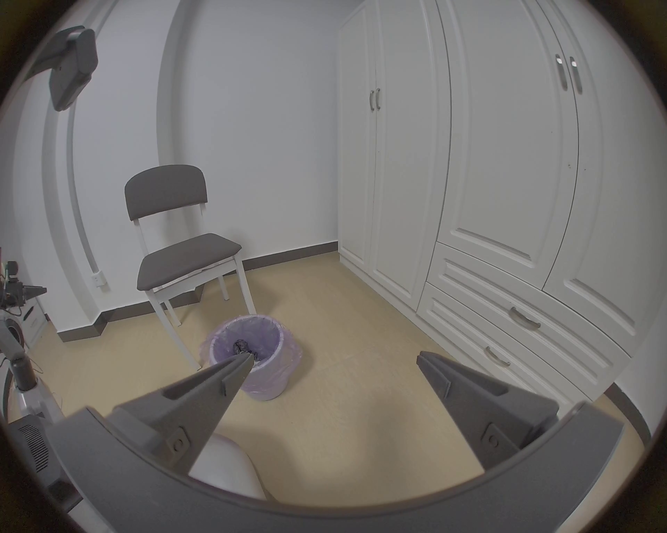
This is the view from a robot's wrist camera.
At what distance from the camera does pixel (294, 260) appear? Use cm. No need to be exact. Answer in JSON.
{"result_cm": 148}
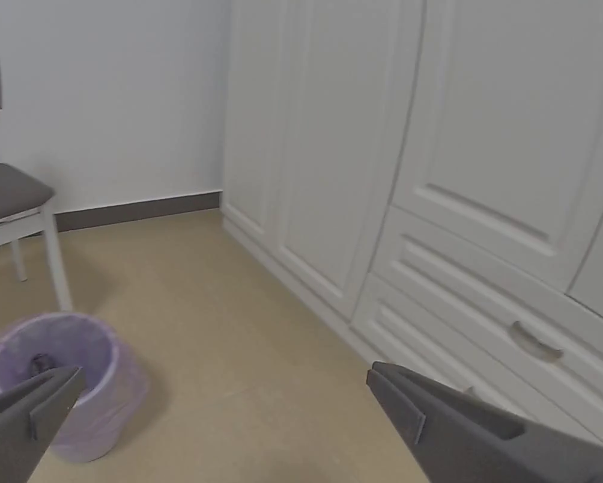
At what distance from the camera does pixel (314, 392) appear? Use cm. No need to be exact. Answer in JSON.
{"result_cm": 76}
